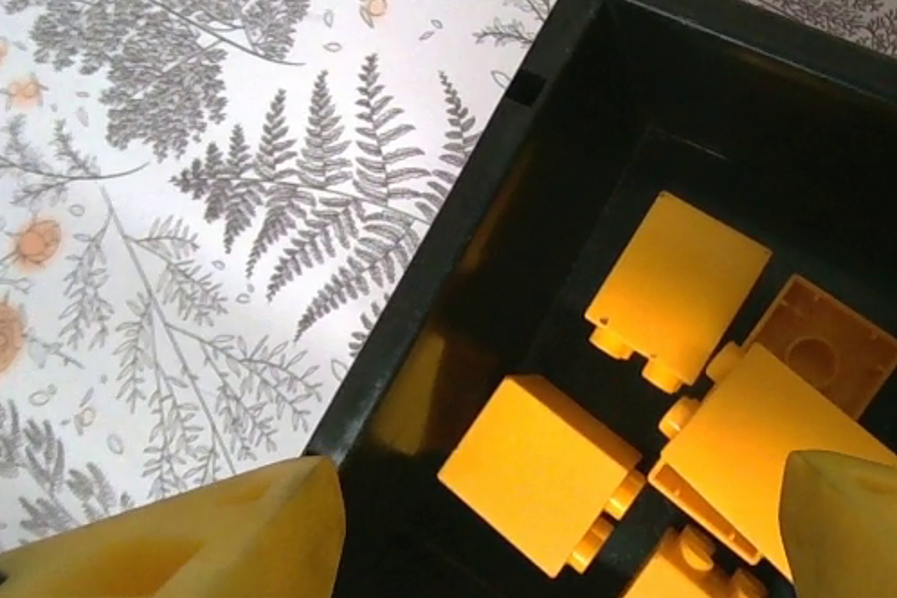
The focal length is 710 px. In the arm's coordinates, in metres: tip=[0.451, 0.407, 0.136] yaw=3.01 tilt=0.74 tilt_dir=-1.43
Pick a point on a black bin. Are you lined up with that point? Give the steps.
Black bin: at (449, 229)
Going straight down, the gripper lands at: (654, 446)
Offset right in the image ~ -0.031 m
Offset up in the image ~ 0.046 m
Image right, in the arm's axes = (cos(yaw), sin(yaw)) = (cos(3.01), sin(3.01)) = (-0.991, 0.131)
Image up, in the arm's axes = (-sin(yaw), cos(yaw)) = (-0.131, -0.991)
Move = offset right * image right + offset up * image up = -0.031 * (-0.991, 0.131) + 0.046 * (-0.131, -0.991) = (0.025, -0.050) m
Target = tip + move = (0.451, 0.407) + (0.025, -0.050) = (0.476, 0.357) m
Length of the move = sqrt(0.025**2 + (-0.050)**2) = 0.056 m
Lined up (within 0.02 m)? 0.056 >= 0.02, so no
